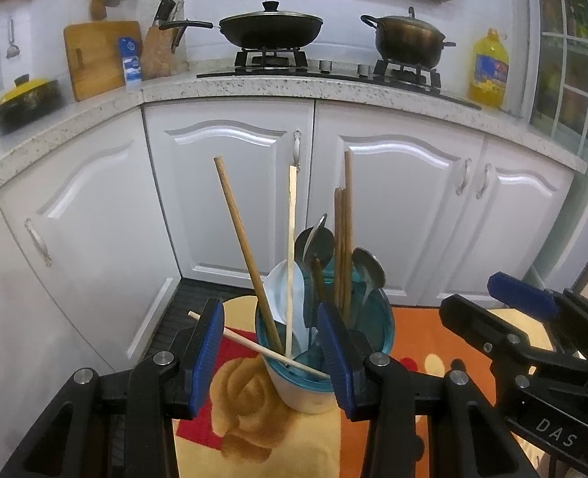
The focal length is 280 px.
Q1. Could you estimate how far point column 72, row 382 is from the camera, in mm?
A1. About 56 mm from the camera.

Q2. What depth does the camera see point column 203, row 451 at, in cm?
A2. 21.3 cm from the camera.

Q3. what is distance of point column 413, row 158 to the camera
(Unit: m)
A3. 0.611 m from the camera.

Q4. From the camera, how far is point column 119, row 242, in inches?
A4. I'd say 23.4 in.

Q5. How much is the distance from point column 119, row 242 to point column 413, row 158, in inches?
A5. About 29.9 in.

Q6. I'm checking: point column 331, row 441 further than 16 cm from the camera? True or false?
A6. True.

